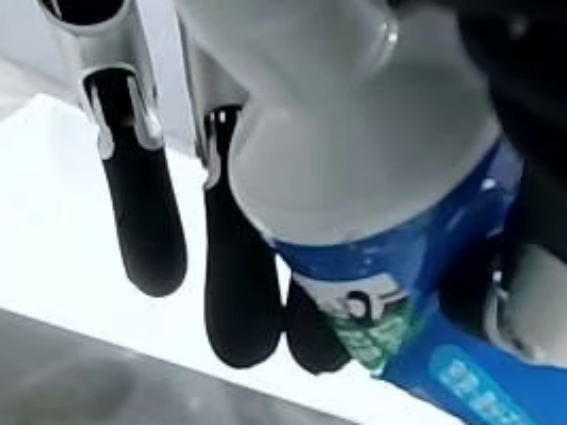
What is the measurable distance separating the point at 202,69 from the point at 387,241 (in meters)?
0.064

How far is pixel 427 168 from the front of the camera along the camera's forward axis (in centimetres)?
9.9

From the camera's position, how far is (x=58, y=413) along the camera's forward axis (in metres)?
0.135

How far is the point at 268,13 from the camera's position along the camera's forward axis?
0.256 ft

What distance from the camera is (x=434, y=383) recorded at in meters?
0.169

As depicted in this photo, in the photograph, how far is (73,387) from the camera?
0.145 metres

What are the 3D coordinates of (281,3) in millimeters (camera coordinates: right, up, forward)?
(0, 24, 77)

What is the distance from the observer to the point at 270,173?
0.104 m

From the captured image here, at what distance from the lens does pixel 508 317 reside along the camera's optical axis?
0.128 m

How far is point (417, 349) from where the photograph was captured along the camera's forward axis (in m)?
0.163

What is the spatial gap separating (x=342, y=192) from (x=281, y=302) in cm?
6.2

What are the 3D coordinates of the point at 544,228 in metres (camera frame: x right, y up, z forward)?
(0.041, -0.003, 0.103)

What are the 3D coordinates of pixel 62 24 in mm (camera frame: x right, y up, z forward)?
(-43, 37, 132)

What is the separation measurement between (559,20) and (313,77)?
0.035 m

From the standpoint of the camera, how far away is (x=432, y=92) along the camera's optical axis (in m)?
0.094
